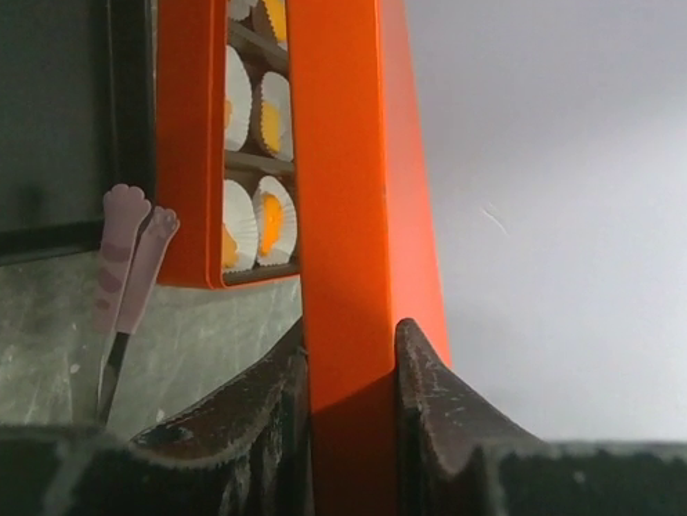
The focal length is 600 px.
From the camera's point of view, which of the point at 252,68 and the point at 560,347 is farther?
the point at 560,347

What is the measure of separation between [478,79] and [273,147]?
407mm

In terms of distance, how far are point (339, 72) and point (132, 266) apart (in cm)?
37.2

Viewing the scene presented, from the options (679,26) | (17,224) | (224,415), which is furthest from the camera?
(679,26)

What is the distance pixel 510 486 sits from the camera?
0.03 metres

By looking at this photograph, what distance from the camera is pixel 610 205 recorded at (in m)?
0.80

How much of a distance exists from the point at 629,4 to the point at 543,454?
904 millimetres

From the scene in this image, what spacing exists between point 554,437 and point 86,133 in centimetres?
73.5

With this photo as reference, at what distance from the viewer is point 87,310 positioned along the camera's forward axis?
0.42 metres

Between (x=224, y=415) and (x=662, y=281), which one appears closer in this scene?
(x=224, y=415)

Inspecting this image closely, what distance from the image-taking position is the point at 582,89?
2.638 ft

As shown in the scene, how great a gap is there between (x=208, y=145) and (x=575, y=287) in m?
0.58

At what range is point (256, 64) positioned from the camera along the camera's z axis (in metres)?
0.57

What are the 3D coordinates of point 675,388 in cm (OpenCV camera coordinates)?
(45.5, 17.8, 78.3)

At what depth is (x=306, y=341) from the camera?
0.12 m

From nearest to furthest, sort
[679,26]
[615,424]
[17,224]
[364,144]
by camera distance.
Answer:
[364,144], [17,224], [679,26], [615,424]

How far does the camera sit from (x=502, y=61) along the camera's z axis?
0.84m

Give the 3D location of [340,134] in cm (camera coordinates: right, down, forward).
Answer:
(0.0, -2.4, 11.7)

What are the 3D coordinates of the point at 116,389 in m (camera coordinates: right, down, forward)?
(-0.168, 0.098, 0.457)

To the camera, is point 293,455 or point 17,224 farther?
point 17,224

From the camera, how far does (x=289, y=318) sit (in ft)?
2.35

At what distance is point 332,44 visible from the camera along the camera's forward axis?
117 mm

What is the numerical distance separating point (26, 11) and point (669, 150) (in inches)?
29.26
